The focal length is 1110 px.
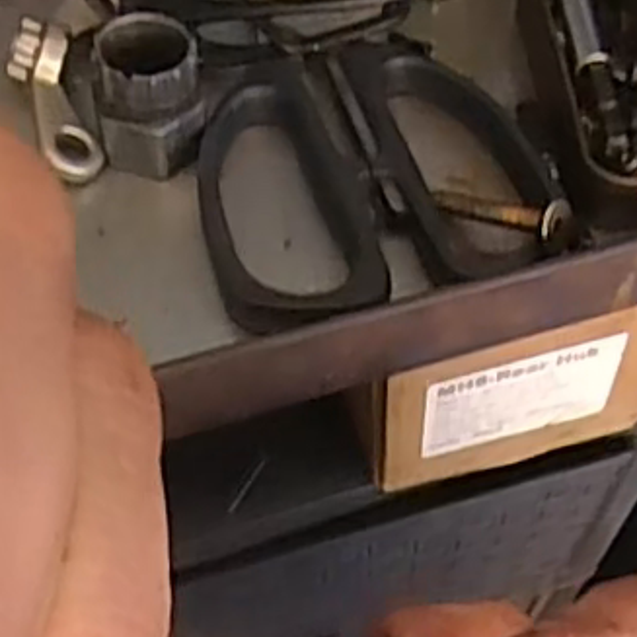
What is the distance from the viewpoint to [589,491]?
0.407m

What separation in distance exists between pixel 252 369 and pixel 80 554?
14.8cm

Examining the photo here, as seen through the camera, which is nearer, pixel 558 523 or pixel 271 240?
pixel 271 240

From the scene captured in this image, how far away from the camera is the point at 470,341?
246 millimetres

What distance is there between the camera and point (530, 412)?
1.065 feet

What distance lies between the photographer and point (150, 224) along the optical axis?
0.879ft

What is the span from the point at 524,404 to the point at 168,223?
4.66 inches

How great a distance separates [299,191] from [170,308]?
0.154ft

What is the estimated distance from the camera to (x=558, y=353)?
30.7cm

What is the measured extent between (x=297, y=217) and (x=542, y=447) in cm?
12.6

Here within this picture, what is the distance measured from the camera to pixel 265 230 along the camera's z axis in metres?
0.265

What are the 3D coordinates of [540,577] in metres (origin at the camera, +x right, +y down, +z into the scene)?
(0.095, 0.111, 0.463)

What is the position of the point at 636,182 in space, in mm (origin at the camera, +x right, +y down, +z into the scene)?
(74, -32, 259)

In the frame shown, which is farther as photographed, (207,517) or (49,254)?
(207,517)

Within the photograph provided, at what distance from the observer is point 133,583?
82 mm

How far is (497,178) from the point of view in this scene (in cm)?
27.7

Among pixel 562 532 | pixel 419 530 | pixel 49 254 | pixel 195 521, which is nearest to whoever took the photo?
pixel 49 254

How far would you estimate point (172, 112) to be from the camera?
0.858 feet

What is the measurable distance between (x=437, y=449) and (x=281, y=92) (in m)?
0.114

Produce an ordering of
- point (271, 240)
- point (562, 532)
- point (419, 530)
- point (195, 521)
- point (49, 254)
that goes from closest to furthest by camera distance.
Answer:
point (49, 254) < point (271, 240) < point (195, 521) < point (419, 530) < point (562, 532)

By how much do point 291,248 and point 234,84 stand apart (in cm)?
4.8

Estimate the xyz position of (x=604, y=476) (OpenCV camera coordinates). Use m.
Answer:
(0.106, 0.058, 0.402)
